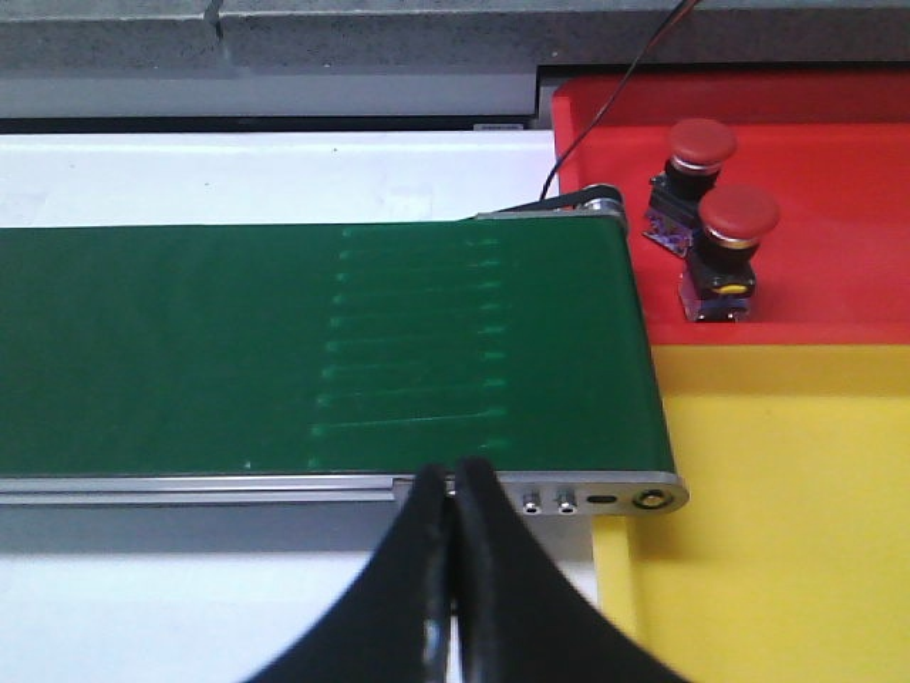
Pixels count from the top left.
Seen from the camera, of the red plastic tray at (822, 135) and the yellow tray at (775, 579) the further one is the red plastic tray.
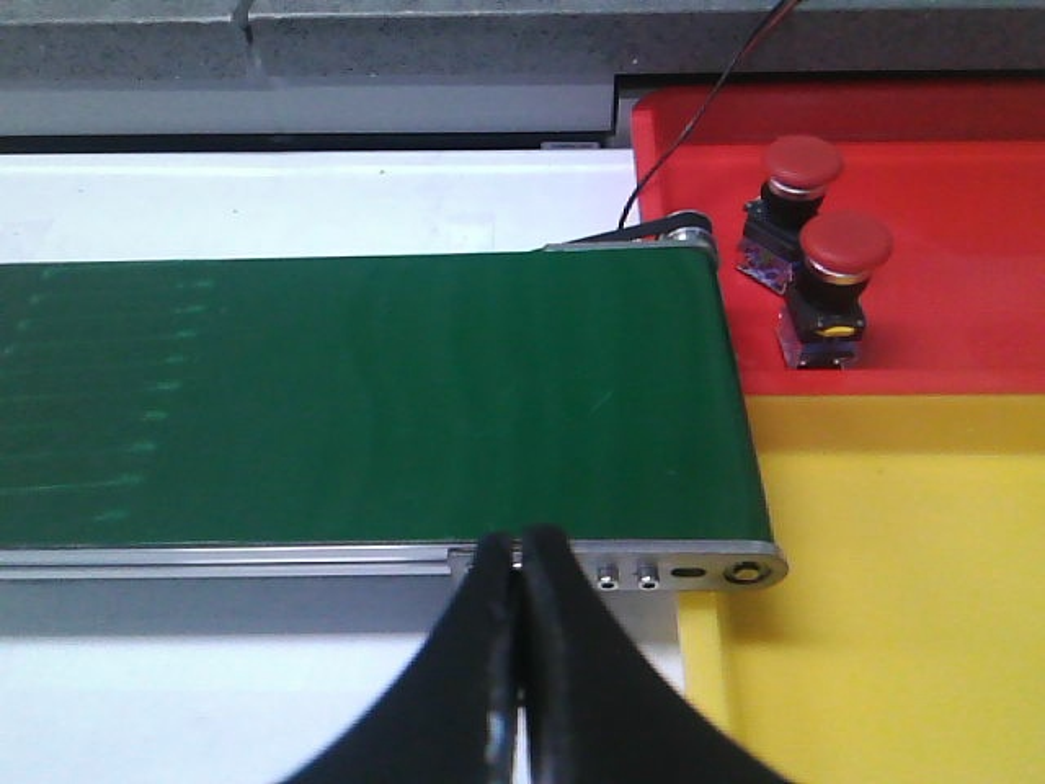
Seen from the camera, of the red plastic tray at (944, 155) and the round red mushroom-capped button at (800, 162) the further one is the red plastic tray.
